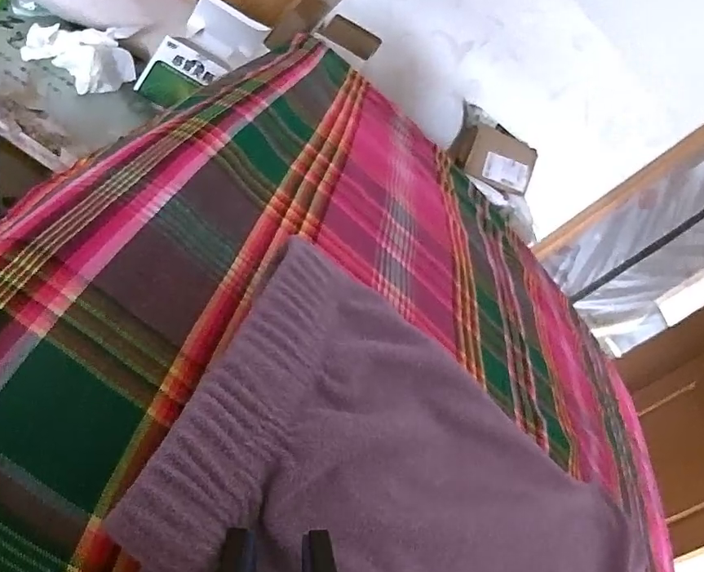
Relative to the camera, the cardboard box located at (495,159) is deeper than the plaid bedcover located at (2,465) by 1248 mm.
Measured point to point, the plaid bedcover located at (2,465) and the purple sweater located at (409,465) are 125 mm apart.
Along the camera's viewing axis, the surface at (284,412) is 134 mm out.
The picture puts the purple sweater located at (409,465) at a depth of 162 mm.
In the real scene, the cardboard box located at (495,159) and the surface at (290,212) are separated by 1205 mm, point to point.
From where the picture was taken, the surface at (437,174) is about 565 mm away.
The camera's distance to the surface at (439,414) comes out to 194 mm.
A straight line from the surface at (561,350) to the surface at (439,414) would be 385 mm long.
